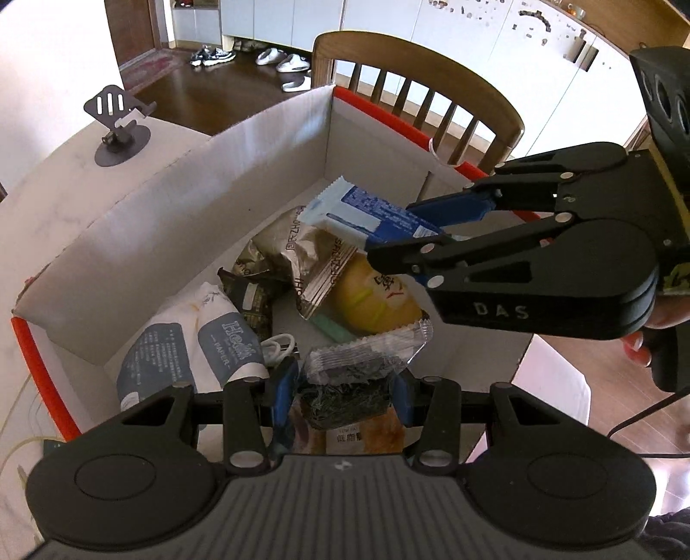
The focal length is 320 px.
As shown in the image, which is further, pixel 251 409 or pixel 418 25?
pixel 418 25

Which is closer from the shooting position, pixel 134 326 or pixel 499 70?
pixel 134 326

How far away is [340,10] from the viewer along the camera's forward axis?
128.2cm

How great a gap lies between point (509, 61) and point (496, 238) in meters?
1.640

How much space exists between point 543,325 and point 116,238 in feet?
0.693

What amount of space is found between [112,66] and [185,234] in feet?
3.671

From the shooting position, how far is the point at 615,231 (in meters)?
0.084

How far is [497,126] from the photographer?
18.80 inches

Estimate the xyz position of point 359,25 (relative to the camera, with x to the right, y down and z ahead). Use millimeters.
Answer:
(95, -1420, 1323)

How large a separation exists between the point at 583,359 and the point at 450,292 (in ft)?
4.604

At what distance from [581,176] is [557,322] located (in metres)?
0.089

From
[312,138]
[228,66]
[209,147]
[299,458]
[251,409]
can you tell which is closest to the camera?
[299,458]

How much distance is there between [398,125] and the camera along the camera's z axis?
0.688 feet

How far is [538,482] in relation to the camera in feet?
0.149

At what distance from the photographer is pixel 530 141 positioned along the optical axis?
1414 mm

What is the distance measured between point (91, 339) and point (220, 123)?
164.1cm

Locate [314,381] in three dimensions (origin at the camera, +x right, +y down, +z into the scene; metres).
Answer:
(-0.012, 0.039, 0.130)

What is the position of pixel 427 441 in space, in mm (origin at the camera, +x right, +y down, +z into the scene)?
(19, 35, 66)

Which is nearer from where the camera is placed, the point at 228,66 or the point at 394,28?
the point at 394,28

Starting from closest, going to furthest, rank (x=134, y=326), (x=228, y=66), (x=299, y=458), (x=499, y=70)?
(x=299, y=458)
(x=134, y=326)
(x=499, y=70)
(x=228, y=66)

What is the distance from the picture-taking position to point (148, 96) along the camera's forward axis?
1.552 meters

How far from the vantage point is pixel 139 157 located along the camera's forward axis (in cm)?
30.7

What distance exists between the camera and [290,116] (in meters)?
0.213
